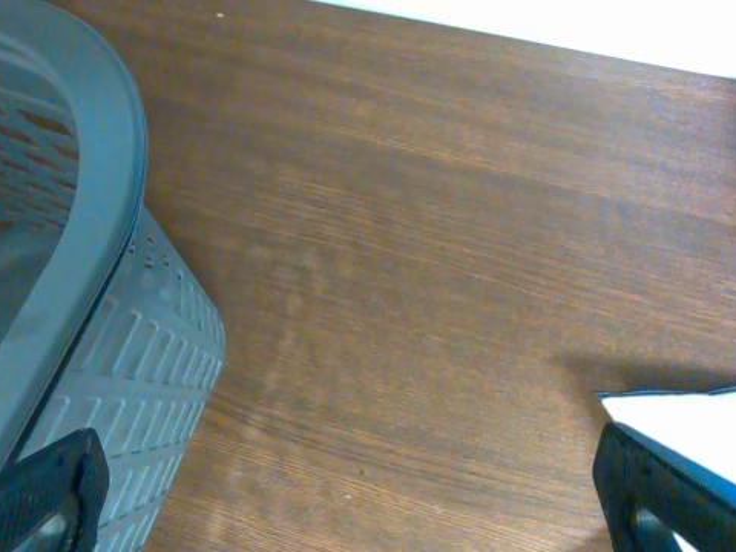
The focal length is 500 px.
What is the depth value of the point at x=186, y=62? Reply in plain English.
From the viewpoint of this photo, the point at x=186, y=62 is 504 mm away.
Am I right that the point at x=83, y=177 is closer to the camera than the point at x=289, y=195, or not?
yep
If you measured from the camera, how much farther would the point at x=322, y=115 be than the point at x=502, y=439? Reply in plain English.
The extra depth of the point at x=322, y=115 over the point at x=502, y=439 is 94 mm.
